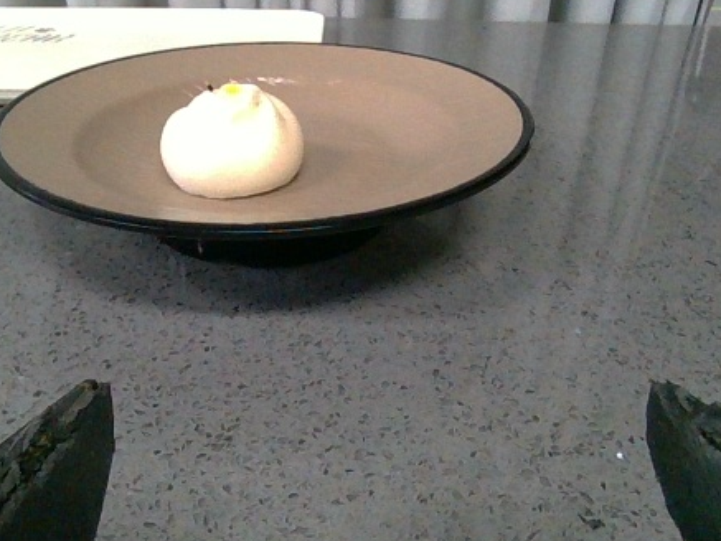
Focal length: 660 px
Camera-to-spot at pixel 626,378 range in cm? The estimated depth of the spot at pixel 626,378 from the camera is 21.3 centimetres.
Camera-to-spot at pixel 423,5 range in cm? The estimated depth of the spot at pixel 423,5 from the camera is 68.5 centimetres.
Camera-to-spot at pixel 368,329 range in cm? The estimated depth of the spot at pixel 368,329 from the camera is 22.8 centimetres.
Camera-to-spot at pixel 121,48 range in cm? The estimated depth of the spot at pixel 121,48 from the camera is 54.8 centimetres.
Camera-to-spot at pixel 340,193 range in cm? The estimated depth of the spot at pixel 340,193 from the camera is 27.5 centimetres.
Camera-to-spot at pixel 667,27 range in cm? The estimated depth of the spot at pixel 667,27 from the camera is 69.5 centimetres.
